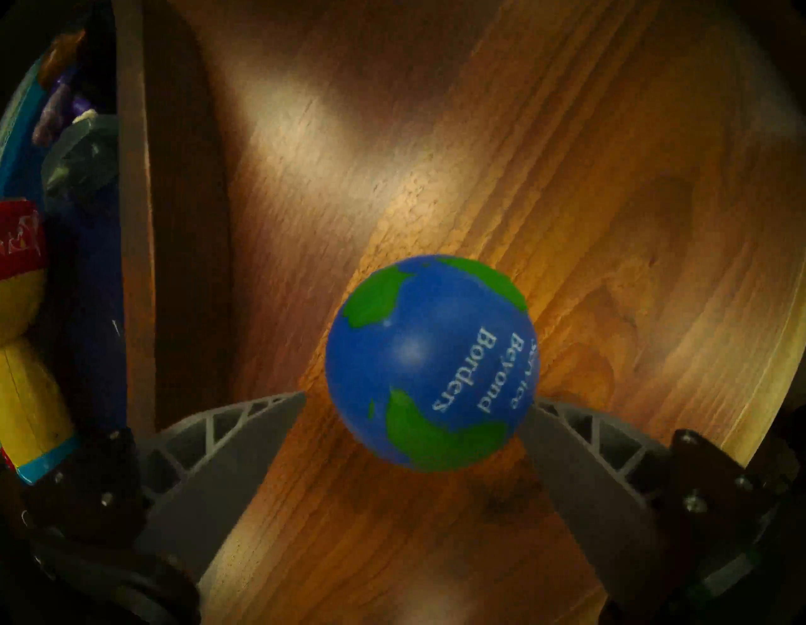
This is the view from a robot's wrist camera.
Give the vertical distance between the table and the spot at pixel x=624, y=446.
2.4 inches.
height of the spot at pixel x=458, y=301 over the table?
2.2 inches.
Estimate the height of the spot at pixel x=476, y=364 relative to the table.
2.4 inches.
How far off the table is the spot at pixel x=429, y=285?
2.1 inches.
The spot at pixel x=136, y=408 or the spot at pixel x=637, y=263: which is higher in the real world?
The spot at pixel x=136, y=408.
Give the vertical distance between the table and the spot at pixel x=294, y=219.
0.0 inches.
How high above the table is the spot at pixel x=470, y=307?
2.2 inches.
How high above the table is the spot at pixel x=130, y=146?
1.8 inches.
